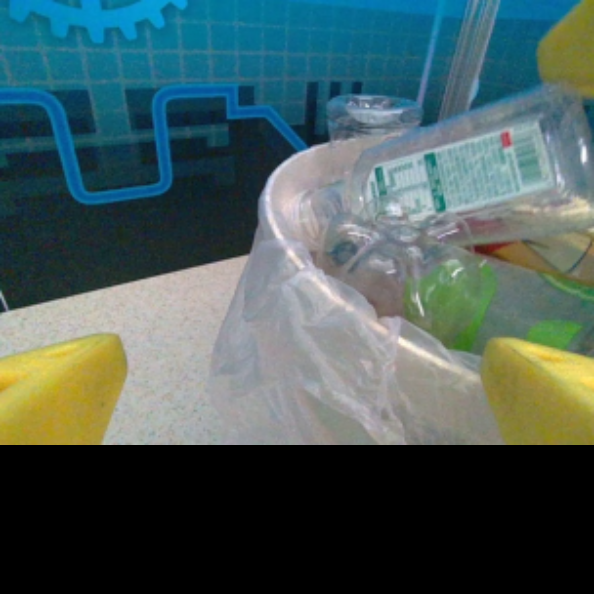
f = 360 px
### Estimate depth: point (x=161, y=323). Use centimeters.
I'd estimate 49.9 cm.

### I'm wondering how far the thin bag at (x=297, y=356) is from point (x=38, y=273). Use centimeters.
Looks like 52.8 cm.

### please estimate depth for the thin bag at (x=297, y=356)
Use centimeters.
It's 11.4 cm away.

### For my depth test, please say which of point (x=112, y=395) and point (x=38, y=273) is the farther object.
Farther: point (x=38, y=273)

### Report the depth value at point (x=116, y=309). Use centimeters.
It's roughly 51.7 cm from the lens.

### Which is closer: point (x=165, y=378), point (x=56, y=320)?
Point (x=165, y=378) is closer to the camera.

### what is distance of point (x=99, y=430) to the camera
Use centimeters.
Around 8.4 cm.

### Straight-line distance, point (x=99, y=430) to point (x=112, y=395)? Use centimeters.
It comes to 0.8 cm.

